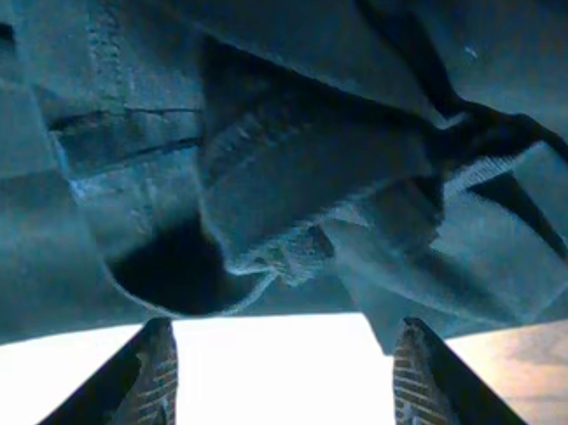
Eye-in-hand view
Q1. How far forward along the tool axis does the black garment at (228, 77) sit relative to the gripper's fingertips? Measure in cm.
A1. 2.2 cm

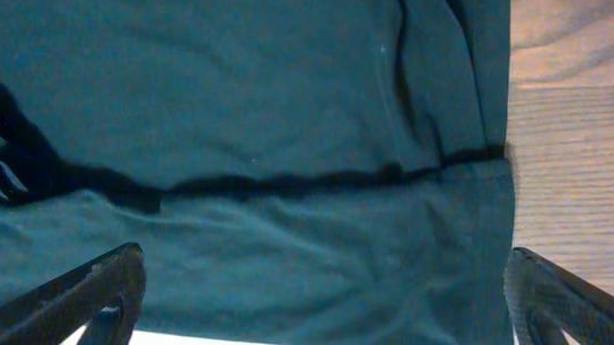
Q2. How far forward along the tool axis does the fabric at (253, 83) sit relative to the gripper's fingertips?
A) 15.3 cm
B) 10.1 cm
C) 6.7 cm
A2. A)

